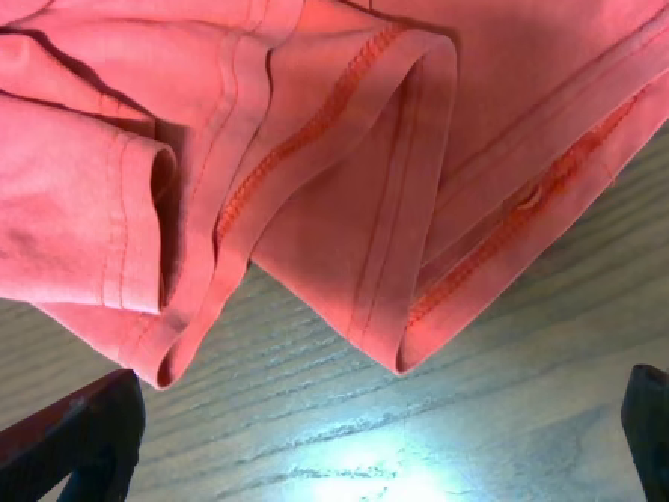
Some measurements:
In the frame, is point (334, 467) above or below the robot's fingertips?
In the frame, point (334, 467) is below the robot's fingertips.
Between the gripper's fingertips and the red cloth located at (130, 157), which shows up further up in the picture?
In the picture, the red cloth located at (130, 157) appears further up.
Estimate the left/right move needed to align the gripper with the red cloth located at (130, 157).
8.3cm left, more or less.
